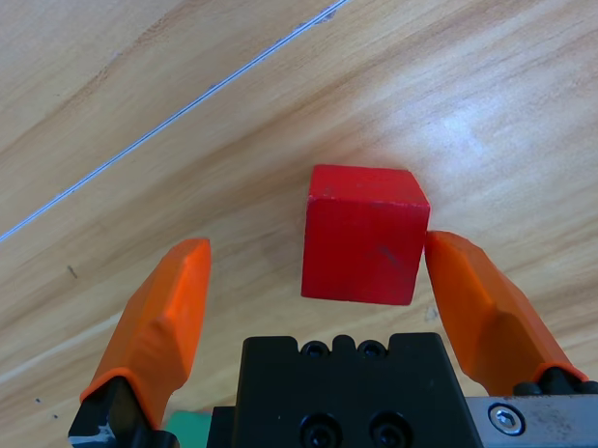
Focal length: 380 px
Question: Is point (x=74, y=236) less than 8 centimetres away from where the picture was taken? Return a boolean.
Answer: False

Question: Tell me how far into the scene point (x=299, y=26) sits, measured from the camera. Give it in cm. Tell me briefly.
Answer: Looks like 14.1 centimetres.

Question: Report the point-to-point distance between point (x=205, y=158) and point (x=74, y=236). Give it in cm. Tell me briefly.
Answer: Roughly 8.3 centimetres.

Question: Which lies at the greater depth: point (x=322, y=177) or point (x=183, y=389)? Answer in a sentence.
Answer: I think point (x=183, y=389).

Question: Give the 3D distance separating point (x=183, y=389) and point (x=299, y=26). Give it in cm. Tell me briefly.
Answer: Estimated: 20.3 centimetres.

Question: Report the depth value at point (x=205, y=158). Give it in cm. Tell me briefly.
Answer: Looks like 16.5 centimetres.

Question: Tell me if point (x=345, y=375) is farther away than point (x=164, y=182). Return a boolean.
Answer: False

